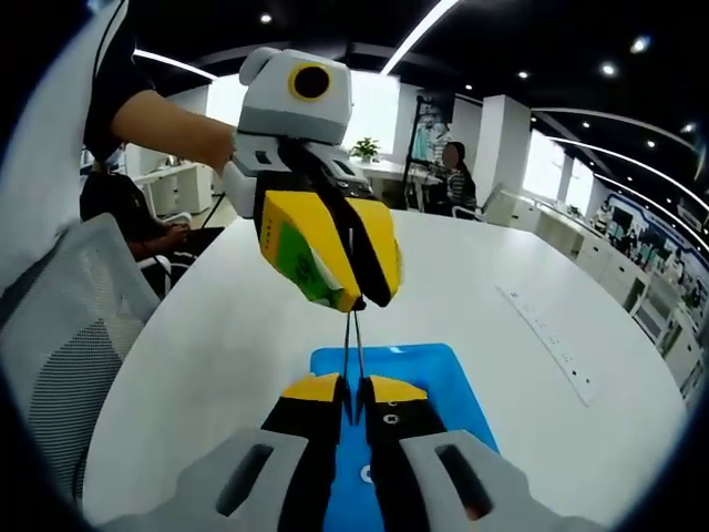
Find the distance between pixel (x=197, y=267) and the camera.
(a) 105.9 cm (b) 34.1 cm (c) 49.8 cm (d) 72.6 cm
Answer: (b) 34.1 cm
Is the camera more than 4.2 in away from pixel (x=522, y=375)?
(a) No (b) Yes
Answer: (b) Yes
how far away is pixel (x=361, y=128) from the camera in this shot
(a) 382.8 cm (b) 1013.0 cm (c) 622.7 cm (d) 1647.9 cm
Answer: (a) 382.8 cm
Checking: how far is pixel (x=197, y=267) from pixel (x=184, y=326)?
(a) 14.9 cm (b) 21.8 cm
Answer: (a) 14.9 cm
